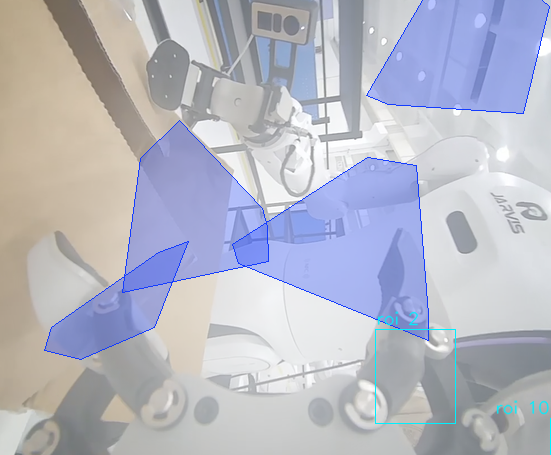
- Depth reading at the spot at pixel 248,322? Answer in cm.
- 45.9 cm.
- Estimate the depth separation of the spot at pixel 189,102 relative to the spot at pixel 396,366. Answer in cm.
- 19.5 cm.
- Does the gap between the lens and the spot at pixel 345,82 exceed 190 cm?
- No.
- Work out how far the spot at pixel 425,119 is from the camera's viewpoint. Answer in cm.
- 467.1 cm.
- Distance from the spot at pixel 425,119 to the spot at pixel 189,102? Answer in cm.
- 547.5 cm.
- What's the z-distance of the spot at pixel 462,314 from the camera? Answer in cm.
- 31.2 cm.
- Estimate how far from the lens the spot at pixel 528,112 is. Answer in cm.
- 342.4 cm.
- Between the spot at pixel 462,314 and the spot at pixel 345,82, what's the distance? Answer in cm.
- 83.5 cm.
